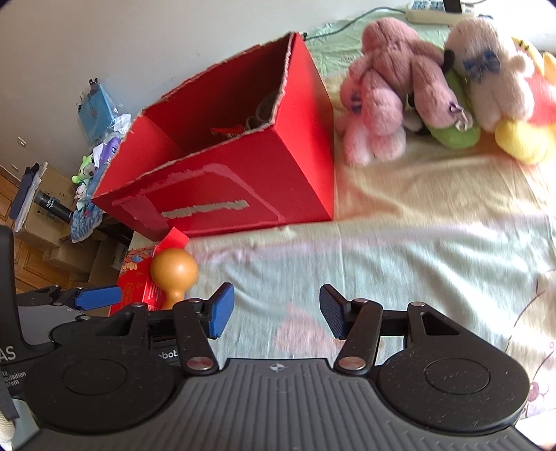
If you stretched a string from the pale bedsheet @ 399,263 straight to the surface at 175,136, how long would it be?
0.404 m.

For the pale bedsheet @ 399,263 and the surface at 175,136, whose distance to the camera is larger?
The surface at 175,136.

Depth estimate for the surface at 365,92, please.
0.203 m.

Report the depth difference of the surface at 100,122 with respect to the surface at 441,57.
0.598 m.

